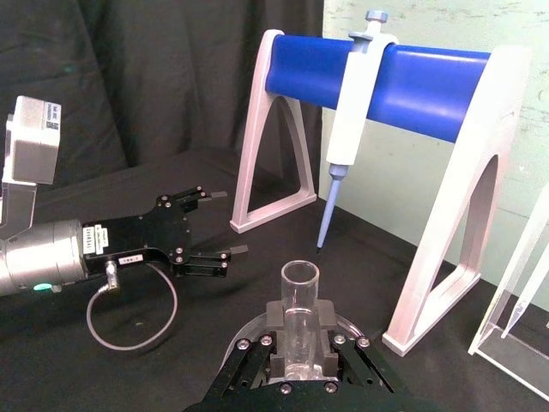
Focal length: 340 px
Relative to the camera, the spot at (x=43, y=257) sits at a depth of 282 mm.
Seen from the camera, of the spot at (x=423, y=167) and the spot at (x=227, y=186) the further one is the spot at (x=423, y=167).
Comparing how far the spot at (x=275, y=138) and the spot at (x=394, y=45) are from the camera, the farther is the spot at (x=275, y=138).
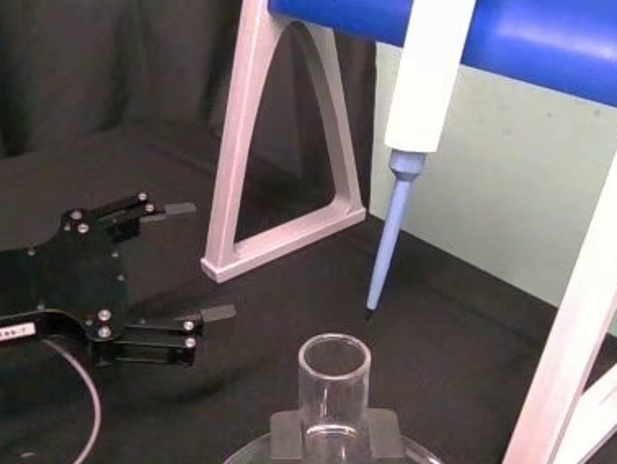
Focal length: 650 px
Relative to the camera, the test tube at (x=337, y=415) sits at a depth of 143 mm.
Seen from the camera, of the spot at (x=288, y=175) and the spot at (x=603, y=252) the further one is the spot at (x=288, y=175).
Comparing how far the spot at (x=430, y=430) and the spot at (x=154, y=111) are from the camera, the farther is the spot at (x=154, y=111).
